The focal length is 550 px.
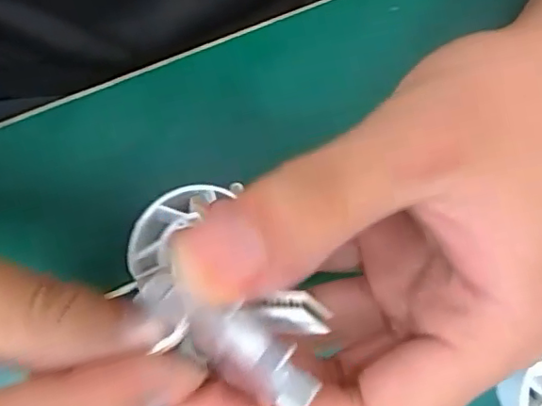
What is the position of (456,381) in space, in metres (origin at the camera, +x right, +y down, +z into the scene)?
(0.045, 0.043, 0.127)

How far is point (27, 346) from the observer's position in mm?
125

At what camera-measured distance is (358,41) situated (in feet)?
0.802

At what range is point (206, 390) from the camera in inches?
5.26

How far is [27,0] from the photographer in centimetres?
33.3

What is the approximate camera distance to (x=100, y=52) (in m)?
0.367

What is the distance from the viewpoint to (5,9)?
34.2cm

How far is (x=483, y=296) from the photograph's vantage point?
12.6 centimetres

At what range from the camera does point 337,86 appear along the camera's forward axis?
0.793 feet

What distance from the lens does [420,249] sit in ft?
0.537

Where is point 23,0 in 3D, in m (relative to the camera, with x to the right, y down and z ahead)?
(-0.133, -0.115, 0.334)
